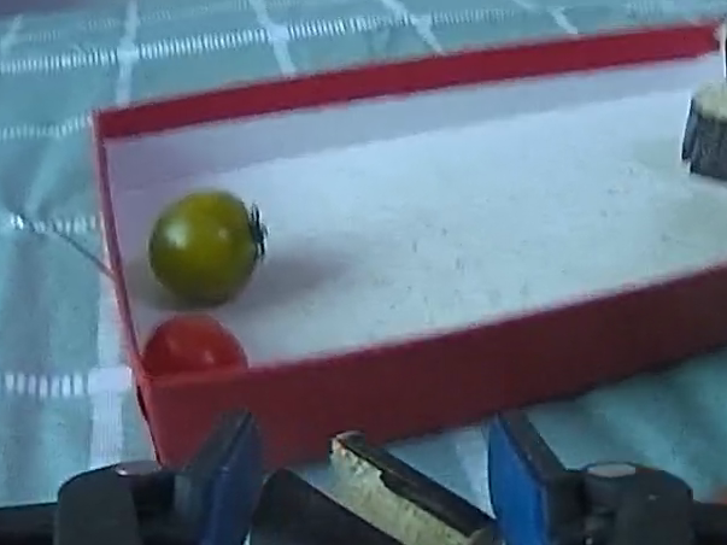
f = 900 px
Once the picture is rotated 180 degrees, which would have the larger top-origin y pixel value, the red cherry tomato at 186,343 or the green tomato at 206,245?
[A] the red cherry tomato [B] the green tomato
B
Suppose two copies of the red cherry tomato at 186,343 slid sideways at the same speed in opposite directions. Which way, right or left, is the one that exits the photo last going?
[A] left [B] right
B
